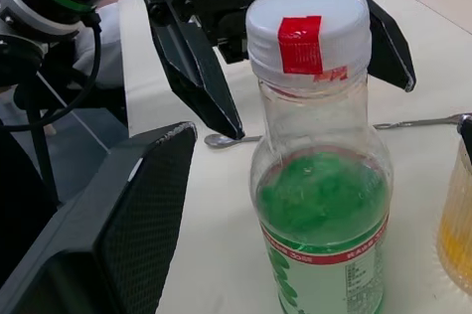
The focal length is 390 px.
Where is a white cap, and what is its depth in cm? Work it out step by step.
Position in the image: (307, 29)
Edge pixels: (247, 36), (371, 36)
Span in the image = 371 - 247 = 124 px
Physical span ~ 3.6 cm
Depth = focal length * physical span / span in the image = 390 * 3.6 / 124 = 11.3 cm
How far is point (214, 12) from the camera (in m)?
0.17
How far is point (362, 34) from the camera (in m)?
0.11
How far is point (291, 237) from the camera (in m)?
0.16
